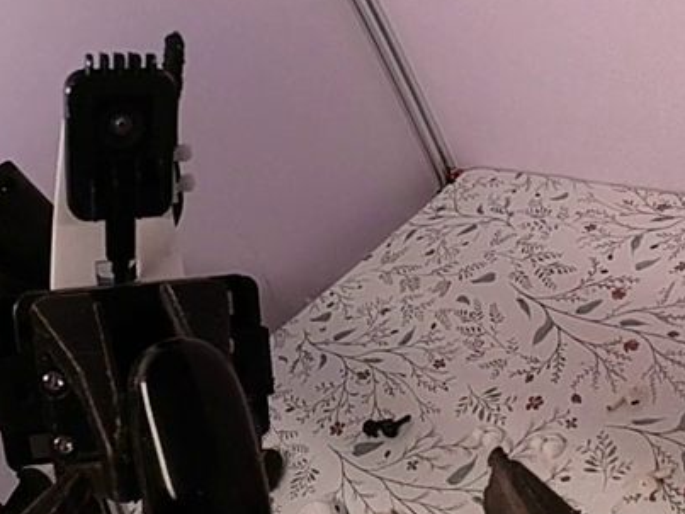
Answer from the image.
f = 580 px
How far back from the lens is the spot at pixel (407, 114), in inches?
36.7 inches.
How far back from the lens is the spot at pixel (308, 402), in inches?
25.6 inches.
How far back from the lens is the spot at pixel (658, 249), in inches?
22.4 inches.
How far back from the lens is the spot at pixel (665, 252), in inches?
22.1 inches.
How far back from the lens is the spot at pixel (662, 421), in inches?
16.5 inches.
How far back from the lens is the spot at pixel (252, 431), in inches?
4.1 inches.
